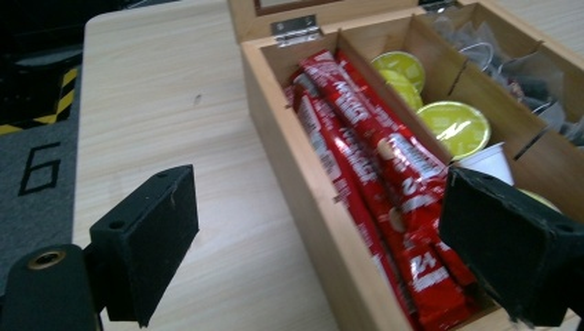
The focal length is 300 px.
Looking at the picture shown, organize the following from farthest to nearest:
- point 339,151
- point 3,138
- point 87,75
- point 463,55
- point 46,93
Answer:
point 46,93 > point 3,138 > point 87,75 > point 463,55 > point 339,151

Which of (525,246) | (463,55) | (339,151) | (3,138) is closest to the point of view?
(525,246)

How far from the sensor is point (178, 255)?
8.4 centimetres

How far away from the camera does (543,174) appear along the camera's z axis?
18.5 centimetres

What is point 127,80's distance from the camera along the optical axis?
1.045ft

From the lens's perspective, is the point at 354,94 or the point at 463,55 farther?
the point at 463,55

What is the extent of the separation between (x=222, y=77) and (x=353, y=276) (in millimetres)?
260

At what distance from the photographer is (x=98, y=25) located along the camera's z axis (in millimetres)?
385

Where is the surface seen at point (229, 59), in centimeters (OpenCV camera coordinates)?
(-7.2, -12.1, 34.0)

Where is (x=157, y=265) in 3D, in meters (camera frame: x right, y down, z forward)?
(-0.033, 0.024, 0.073)

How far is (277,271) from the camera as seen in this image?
200 mm

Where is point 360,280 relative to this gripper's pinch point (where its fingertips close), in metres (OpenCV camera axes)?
(0.019, 0.041, 0.012)

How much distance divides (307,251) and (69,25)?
1613 mm

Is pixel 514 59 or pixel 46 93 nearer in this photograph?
pixel 514 59

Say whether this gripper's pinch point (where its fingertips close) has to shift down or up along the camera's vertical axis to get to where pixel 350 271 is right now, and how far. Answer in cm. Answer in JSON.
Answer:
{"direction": "down", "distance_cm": 3.7}

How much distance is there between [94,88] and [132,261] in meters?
0.32

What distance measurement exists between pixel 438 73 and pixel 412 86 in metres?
0.02

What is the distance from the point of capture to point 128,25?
0.38 metres

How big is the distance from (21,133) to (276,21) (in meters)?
1.34

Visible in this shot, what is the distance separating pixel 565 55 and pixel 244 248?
272 mm

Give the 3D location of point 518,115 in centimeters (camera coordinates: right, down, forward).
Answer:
(14.5, -3.2, 19.0)

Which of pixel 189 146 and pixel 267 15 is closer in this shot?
pixel 267 15

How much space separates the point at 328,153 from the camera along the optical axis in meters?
0.17

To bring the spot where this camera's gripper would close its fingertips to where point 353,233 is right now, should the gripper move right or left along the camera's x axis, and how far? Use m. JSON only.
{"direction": "right", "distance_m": 0.018}

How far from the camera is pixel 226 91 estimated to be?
0.31 metres

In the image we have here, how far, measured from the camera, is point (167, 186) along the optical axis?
0.258 feet

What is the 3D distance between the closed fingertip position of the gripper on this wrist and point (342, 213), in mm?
36
